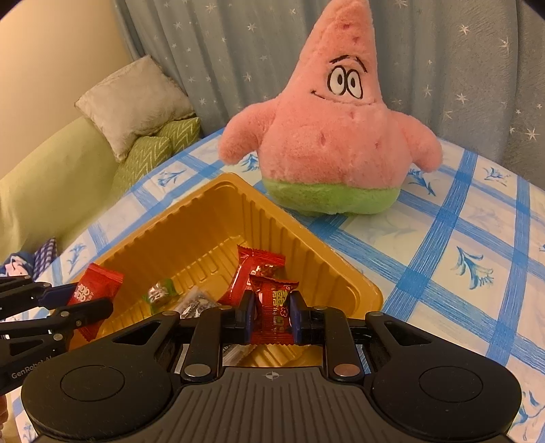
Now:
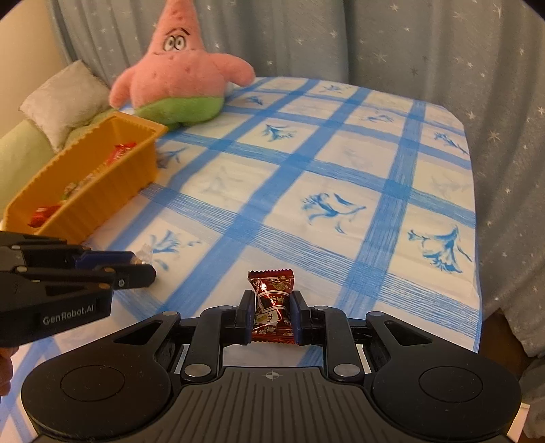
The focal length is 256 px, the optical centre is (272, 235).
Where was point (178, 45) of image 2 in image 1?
[352, 87]
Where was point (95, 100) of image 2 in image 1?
[167, 105]
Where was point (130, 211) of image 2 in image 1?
hidden
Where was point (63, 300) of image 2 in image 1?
on the gripper
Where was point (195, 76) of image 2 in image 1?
[386, 158]
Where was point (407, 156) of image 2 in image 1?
out of view
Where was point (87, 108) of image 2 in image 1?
[157, 113]
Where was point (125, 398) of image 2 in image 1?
on the gripper
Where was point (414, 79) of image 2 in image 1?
out of view
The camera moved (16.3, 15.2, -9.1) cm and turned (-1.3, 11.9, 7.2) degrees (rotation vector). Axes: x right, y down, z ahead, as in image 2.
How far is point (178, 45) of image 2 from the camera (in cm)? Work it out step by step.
Match in image 1: (352, 87)
Lens distortion: too large to triangulate
Depth: about 30.1 cm
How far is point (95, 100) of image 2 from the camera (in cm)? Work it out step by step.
Match in image 1: (167, 105)
Lens distortion: too large to triangulate
Depth: about 89.2 cm
